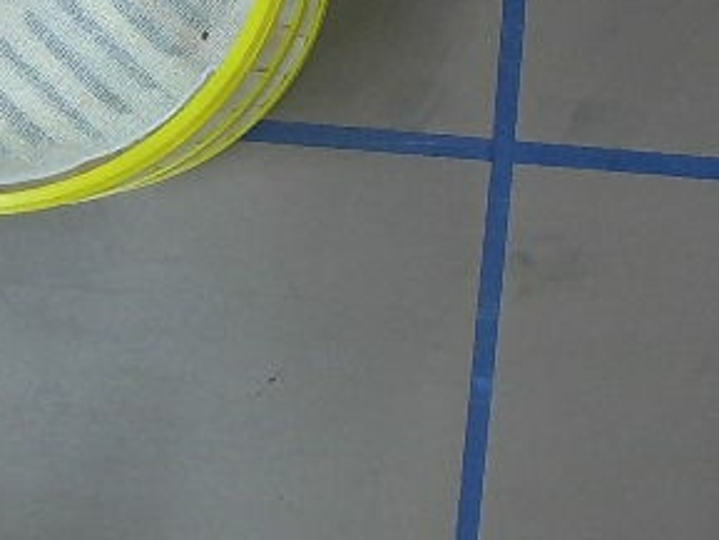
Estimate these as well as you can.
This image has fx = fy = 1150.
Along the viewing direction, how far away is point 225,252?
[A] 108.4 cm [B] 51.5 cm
[B]
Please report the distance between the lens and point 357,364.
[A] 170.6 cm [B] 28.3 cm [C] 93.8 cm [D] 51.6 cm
[D]
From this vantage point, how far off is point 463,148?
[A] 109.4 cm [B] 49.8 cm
[B]
